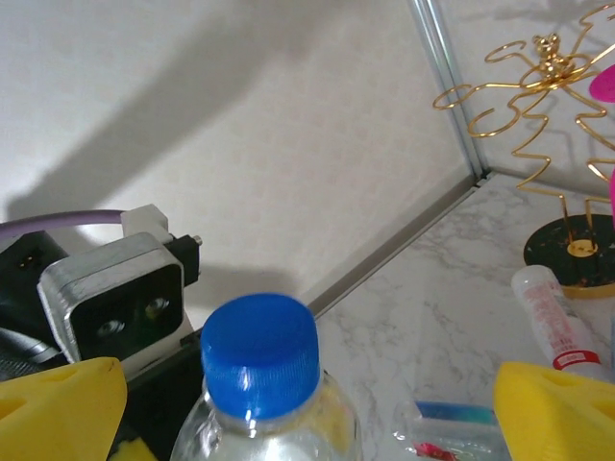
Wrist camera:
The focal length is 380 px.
Q1. What's the camera's distance to the surface at x=343, y=45?
[1] 9.4 inches
[2] 5.7 inches
[3] 26.0 inches
[4] 15.7 inches
A1. [3]

Q2. Find the depth of the surface at x=378, y=35.
[1] 26.8 inches
[2] 66.0 inches
[3] 42.1 inches
[4] 103.6 inches
A2. [1]

Q3. Please estimate how far the surface at x=419, y=333 lies from the surface at x=395, y=318.
[1] 1.1 inches
[2] 2.3 inches
[3] 0.6 inches
A3. [2]

Q4. Looking at this photo, what's the depth of the surface at x=458, y=231?
[1] 7.1 inches
[2] 14.3 inches
[3] 28.8 inches
A4. [3]

Q5. How far off is the surface at x=419, y=333 from whoever took this picture?
[1] 12.3 inches
[2] 23.7 inches
A5. [2]

Q6. The surface at x=395, y=318 further away than the surface at x=467, y=375?
[1] Yes
[2] No
A6. [1]

Q7. depth from camera for the surface at x=345, y=161
[1] 54.6 inches
[2] 191.5 inches
[3] 29.1 inches
[4] 102.2 inches
A7. [3]

